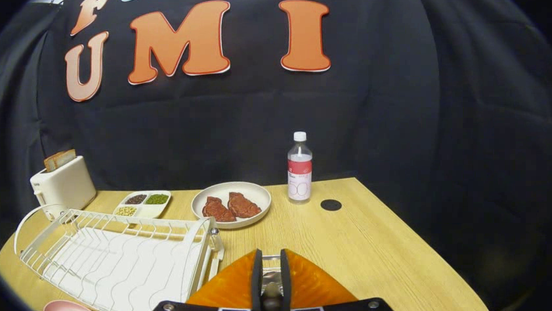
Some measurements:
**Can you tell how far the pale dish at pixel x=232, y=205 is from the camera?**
469 mm

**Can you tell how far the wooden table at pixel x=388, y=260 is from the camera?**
276 mm

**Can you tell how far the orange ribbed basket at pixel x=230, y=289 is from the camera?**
84 mm

